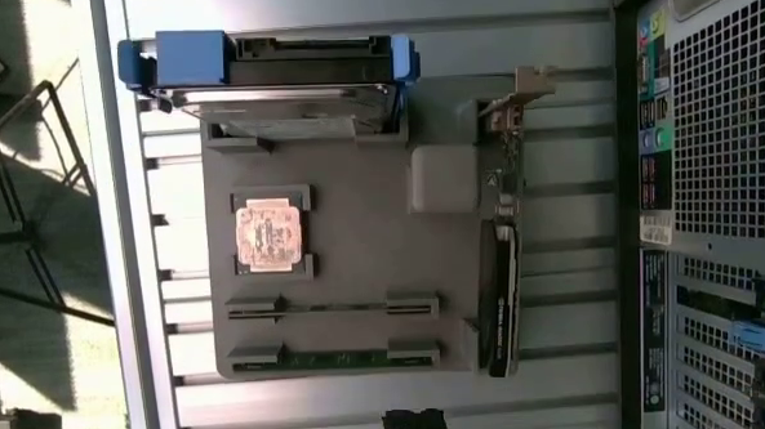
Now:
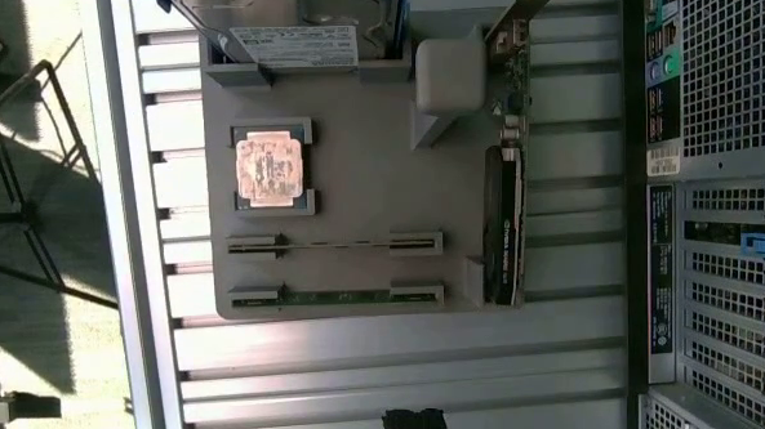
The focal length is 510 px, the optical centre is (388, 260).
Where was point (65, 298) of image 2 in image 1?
[66, 317]
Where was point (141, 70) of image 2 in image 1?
[142, 135]
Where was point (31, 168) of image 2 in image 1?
[32, 187]
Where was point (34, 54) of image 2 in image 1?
[35, 75]
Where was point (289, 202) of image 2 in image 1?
[288, 268]
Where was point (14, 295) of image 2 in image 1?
[16, 313]
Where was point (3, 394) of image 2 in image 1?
[4, 412]
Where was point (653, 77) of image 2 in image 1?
[646, 146]
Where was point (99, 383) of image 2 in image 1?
[100, 400]
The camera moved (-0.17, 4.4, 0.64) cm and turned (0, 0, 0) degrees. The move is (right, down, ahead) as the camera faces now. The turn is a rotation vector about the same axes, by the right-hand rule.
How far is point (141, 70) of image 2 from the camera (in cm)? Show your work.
Match in image 1: (142, 135)
Lens distortion: small
With the camera's turn undone = (142, 135) rotated by (0, 0, 0) degrees = (142, 135)
Disparity in y = 135 - 70 = 65 px
Pixels from centre = 135 - 260 = -125 px
Depth = (focal length * move down - pixels from centre * move ahead) / disparity = (510 * 4.4 - (-125) * 0.64) / 65 = (2244 - (-80)) / 65 = 2324 / 65 = 35.8 cm
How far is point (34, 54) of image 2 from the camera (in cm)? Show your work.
Match in image 1: (35, 75)
Lens distortion: small
With the camera's turn undone = (35, 75) rotated by (0, 0, 0) degrees = (35, 75)
Disparity in y = 75 - 54 = 21 px
Pixels from centre = 75 - 260 = -185 px
Depth = (focal length * move down - pixels from centre * move ahead) / disparity = (510 * 4.4 - (-185) * 0.64) / 21 = (2244 - (-118.4)) / 21 = 2362.4 / 21 = 112.5 cm
